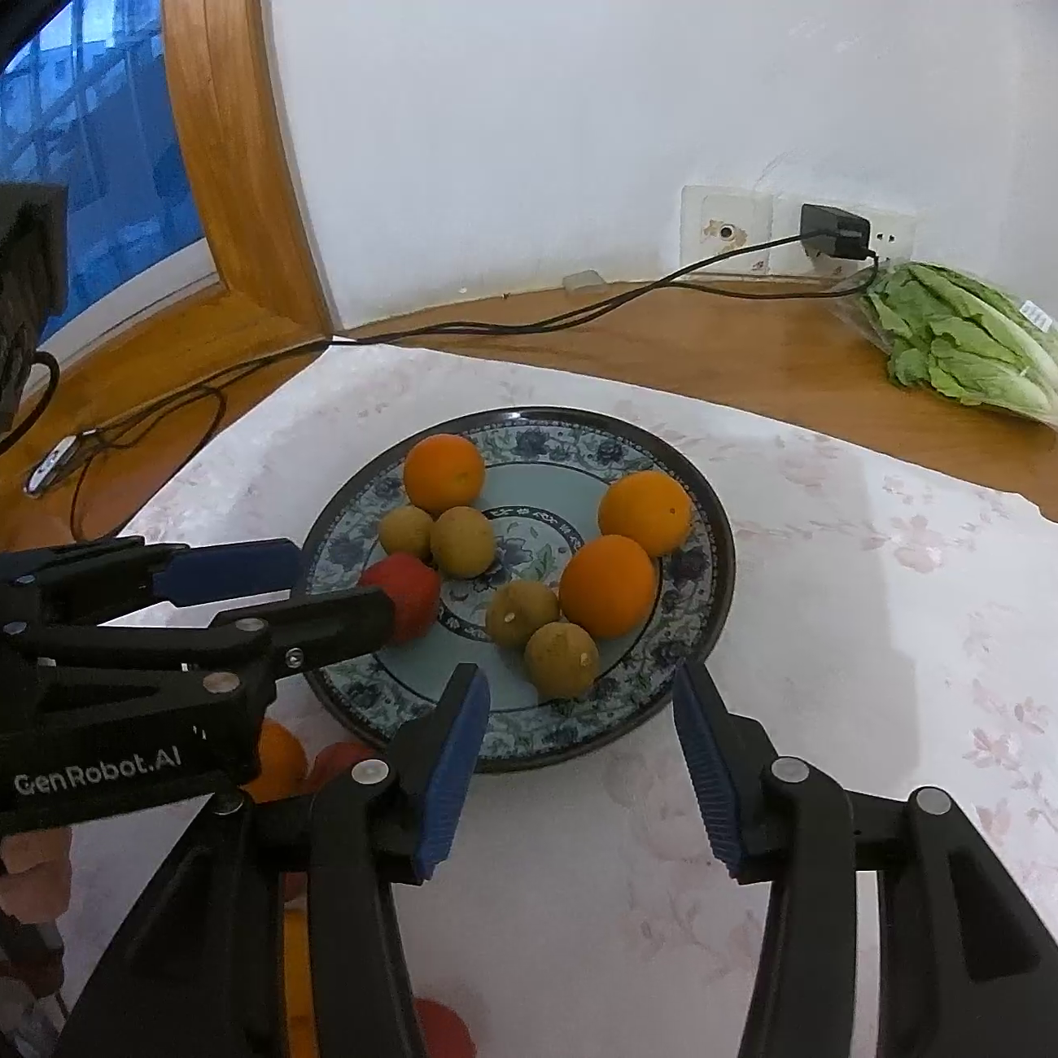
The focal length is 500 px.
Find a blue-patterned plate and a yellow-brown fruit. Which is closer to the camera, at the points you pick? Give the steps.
Blue-patterned plate: at (534, 439), depth ≈ 24.3 cm
Yellow-brown fruit: at (560, 660), depth ≈ 15.0 cm
Comparison: 15.0 < 24.3
Answer: yellow-brown fruit
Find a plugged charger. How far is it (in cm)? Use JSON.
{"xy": [831, 232], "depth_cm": 32.6}
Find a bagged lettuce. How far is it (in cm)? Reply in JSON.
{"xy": [972, 343], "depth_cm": 26.5}
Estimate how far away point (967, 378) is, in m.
0.273
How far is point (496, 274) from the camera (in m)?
0.404
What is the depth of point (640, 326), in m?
0.356
